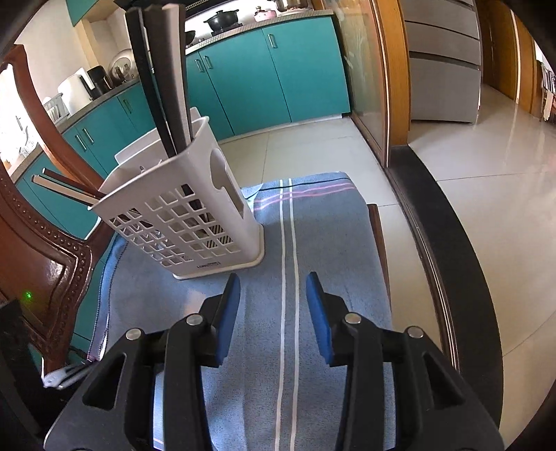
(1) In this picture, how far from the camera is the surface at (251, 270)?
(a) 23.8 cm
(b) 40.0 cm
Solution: (a) 23.8 cm
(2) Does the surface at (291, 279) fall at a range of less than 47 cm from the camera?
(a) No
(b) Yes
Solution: (b) Yes
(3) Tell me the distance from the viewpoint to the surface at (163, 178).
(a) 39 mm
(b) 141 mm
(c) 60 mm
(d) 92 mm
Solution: (b) 141 mm
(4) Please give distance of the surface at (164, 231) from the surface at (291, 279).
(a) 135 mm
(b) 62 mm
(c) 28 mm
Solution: (a) 135 mm
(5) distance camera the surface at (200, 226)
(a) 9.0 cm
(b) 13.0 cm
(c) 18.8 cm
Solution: (c) 18.8 cm
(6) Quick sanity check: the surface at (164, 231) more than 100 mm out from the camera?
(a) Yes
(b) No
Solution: (a) Yes
